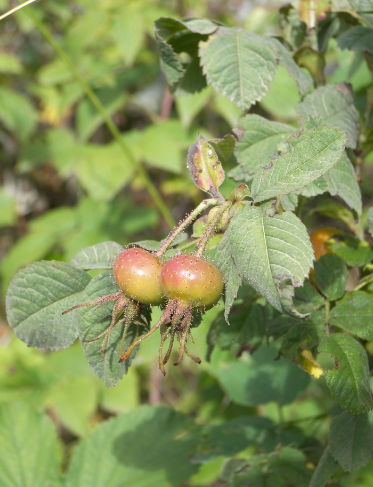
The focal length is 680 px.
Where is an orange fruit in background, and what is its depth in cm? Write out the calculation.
Position in the image: (322, 240)
Edges: (315, 256), (330, 228)
Size in pixels = √((330 - 315)² + (256 - 228)²) = 32 px
Real size ≈ 1.1 cm
Depth = focal length × real size / size in pixels = 680 × 1.1 / 32 = 23.4 cm
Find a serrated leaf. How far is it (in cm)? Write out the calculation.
Position in the image: (99, 325)
Edges: (98, 274), (113, 384)
Size in pixels = √((113 - 98)² + (384 - 274)²) = 111 px
Real size ≈ 3.3 cm
Depth = focal length × real size / size in pixels = 680 × 3.3 / 111 = 20.2 cm
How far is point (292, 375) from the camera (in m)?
0.327
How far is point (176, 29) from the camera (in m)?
0.234
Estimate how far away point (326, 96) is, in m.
0.230
